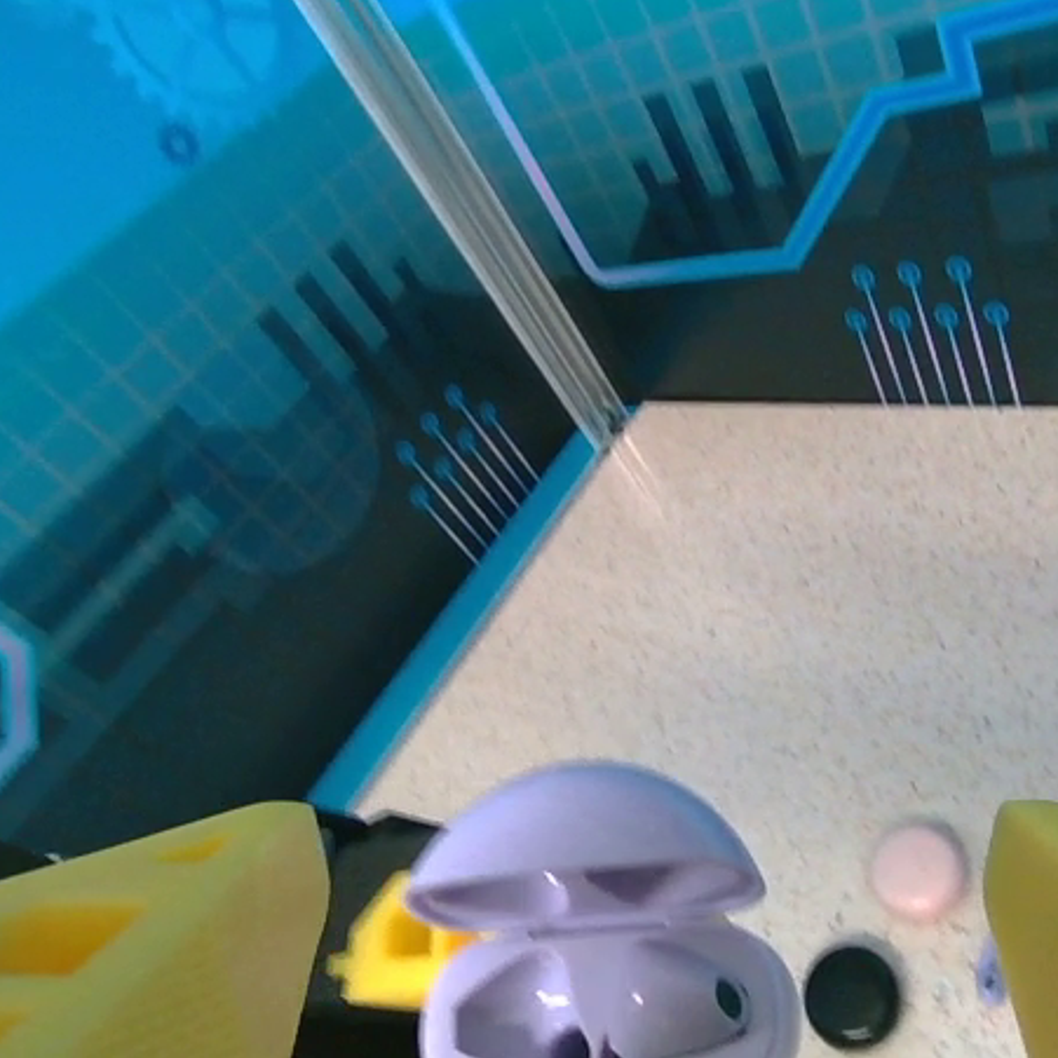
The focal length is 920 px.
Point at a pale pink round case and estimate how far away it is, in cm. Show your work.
Location: (916, 866)
Edges: (871, 873), (967, 873)
Span in the image = 967 − 871 = 96 px
Actual span ≈ 4.9 cm
Depth = focal length × actual span ÷ span in the image = 920 × 4.9 ÷ 96 = 47.0 cm
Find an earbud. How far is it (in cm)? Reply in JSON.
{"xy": [711, 1005], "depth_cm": 11.2}
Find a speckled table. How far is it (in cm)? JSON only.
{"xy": [1056, 618], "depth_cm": 56.0}
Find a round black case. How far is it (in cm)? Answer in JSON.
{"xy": [852, 995], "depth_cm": 44.7}
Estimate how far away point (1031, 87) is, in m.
0.527
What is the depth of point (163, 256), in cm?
65.9
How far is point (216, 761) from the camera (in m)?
0.717
